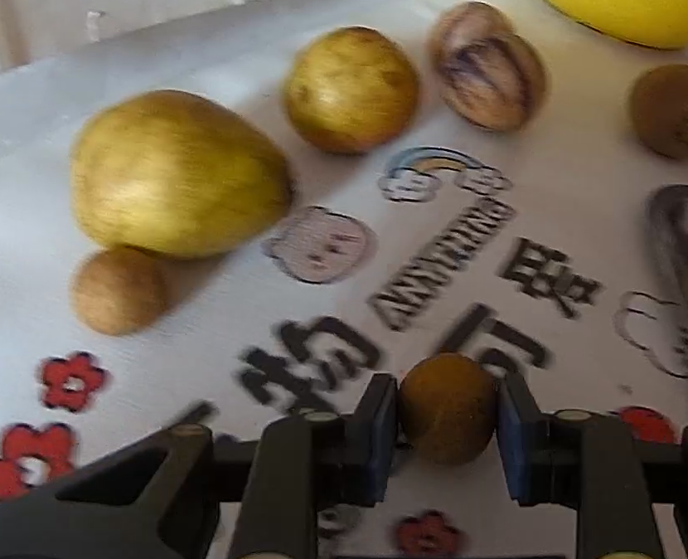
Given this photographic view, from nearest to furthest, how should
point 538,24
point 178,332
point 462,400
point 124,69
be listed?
1. point 462,400
2. point 178,332
3. point 124,69
4. point 538,24

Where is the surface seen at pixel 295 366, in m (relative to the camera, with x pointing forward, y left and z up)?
(0.179, 0.014, -0.026)

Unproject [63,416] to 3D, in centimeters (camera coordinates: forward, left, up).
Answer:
(15.6, 7.9, -3.8)

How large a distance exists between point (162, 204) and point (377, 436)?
0.093m

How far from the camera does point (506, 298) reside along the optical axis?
8.22 inches

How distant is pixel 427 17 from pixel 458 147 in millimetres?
145

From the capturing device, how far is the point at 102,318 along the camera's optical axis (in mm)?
165

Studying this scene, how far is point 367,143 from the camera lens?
234 mm

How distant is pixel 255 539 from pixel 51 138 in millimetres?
220

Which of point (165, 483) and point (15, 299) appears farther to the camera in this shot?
point (15, 299)

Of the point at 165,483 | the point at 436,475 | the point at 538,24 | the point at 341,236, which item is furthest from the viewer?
the point at 538,24

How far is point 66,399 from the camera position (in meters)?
0.159

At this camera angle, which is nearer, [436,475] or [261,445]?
[261,445]

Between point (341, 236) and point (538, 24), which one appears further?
point (538, 24)

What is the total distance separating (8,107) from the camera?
21.8 centimetres

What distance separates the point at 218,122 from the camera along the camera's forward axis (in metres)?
0.176

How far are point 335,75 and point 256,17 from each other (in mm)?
110

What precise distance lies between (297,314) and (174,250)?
0.044 m

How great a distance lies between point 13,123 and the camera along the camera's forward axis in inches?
8.82

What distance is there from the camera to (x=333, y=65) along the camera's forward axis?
219mm

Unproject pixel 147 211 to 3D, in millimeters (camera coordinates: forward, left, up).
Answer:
(167, 56, 18)

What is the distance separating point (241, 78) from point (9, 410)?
193mm

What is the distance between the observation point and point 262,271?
204 mm
